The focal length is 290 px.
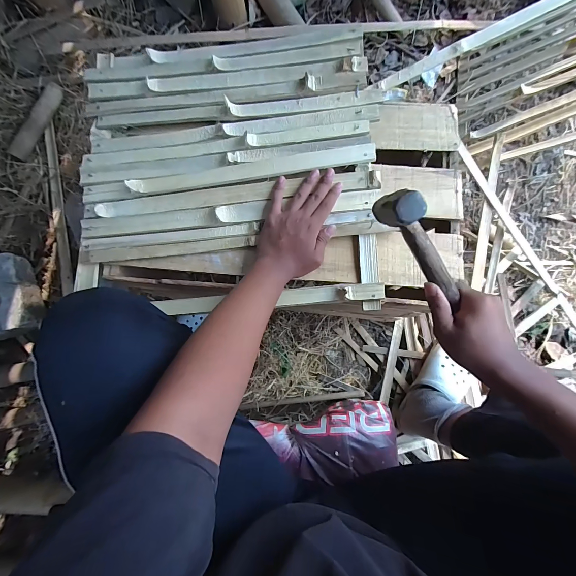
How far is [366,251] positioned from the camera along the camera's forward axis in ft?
1.508

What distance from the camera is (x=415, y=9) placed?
0.882 metres

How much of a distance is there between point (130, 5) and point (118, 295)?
107.1 cm

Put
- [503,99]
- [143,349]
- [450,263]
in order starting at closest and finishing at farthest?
[143,349] < [450,263] < [503,99]

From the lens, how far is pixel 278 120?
48.6cm

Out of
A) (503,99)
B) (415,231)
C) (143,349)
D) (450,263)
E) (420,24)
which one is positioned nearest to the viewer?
(415,231)

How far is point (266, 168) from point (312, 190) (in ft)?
0.290

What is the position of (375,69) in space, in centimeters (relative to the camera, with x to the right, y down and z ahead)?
(26.8, -67.1, 87.7)

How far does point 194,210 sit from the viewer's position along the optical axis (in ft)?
1.567

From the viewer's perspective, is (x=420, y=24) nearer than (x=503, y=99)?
No

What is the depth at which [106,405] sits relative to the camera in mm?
323

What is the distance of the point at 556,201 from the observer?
824 millimetres

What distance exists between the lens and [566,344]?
0.780 metres

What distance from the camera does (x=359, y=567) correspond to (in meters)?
0.241

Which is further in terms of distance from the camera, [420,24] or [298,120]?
[420,24]

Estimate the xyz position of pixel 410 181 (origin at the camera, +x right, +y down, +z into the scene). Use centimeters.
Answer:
(20.8, -18.2, 48.6)

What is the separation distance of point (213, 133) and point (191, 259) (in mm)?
220

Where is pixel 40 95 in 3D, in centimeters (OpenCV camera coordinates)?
(-69.9, -54.3, 80.4)

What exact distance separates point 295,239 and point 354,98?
0.881 ft

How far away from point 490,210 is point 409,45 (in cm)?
57.2

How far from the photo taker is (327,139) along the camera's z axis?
0.474 metres

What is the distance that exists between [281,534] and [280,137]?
0.532m

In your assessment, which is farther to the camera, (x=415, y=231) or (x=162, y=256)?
(x=162, y=256)
